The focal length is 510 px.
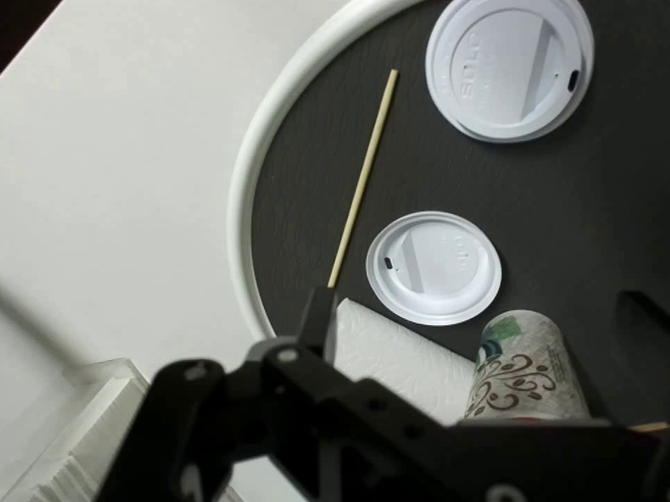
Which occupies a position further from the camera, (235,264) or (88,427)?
(88,427)

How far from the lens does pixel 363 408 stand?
9.0 cm

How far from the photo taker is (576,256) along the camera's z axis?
0.332 m

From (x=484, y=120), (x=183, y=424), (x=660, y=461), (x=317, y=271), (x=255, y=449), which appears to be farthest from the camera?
(x=317, y=271)

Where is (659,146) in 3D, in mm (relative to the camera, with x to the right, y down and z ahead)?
(188, -61, 283)

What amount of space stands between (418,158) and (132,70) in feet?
0.693

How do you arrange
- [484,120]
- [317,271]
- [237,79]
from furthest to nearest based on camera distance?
[317,271] > [237,79] > [484,120]

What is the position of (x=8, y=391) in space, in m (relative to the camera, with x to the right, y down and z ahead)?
(-0.389, 0.168, 0.646)

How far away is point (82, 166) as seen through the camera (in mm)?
432

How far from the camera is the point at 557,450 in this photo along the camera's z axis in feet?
0.283

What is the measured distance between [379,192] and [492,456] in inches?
11.12

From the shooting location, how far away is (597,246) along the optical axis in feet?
1.065

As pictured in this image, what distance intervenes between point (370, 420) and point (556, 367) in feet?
0.857

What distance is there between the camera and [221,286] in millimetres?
462

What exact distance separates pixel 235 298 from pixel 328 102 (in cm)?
21.1

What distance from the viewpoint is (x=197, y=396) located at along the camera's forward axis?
102 mm

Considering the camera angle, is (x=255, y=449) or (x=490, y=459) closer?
(x=490, y=459)

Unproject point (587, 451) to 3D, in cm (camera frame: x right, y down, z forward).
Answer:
(4.4, 3.5, 8.6)

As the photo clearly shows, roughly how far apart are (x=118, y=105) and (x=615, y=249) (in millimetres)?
365

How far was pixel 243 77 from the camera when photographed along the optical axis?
35.1 centimetres

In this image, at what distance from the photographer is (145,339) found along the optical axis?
529mm

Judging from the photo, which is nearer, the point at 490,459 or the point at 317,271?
the point at 490,459

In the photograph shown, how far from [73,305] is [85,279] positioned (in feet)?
0.141
